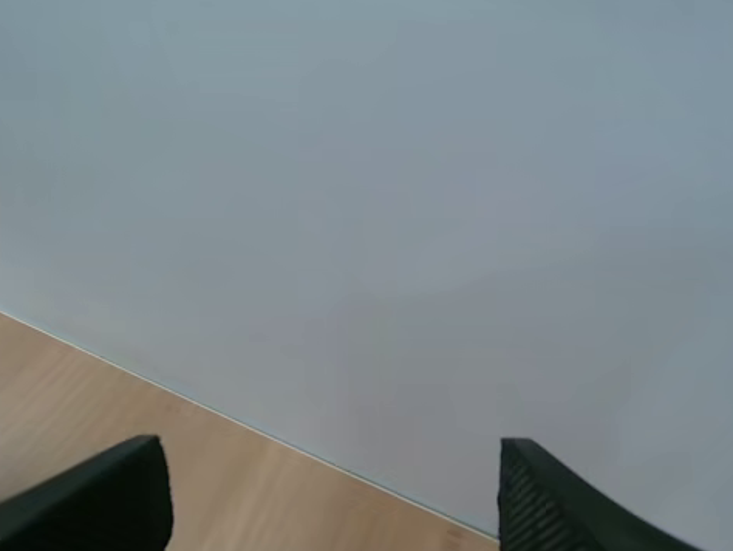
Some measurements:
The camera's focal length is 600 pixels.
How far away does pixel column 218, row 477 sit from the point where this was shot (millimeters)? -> 390 millimeters
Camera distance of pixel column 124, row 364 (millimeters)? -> 435 millimeters
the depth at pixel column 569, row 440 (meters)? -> 0.249 meters
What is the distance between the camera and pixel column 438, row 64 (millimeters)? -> 155 millimeters
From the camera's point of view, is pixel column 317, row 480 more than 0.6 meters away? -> no
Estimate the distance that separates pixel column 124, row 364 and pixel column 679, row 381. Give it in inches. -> 14.5 inches
